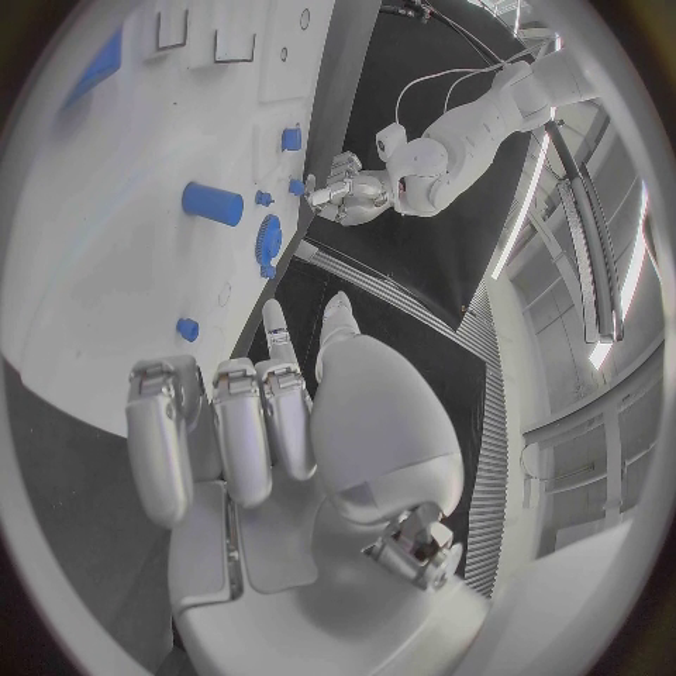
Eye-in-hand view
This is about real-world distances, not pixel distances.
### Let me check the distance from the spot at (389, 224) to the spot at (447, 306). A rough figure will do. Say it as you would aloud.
Six hundred fifty-five millimetres

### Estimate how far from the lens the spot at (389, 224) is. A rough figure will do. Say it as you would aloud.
One thousand twenty-three millimetres

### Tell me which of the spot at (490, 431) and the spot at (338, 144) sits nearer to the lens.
The spot at (338, 144)

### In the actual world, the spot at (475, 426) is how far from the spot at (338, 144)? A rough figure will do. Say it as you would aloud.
One thousand five hundred five millimetres

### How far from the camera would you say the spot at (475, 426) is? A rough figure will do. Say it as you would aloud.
One thousand forty-eight millimetres

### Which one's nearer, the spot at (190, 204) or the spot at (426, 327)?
The spot at (190, 204)

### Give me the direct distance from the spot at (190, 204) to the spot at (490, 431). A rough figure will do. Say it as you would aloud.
One thousand seven hundred fifty-two millimetres

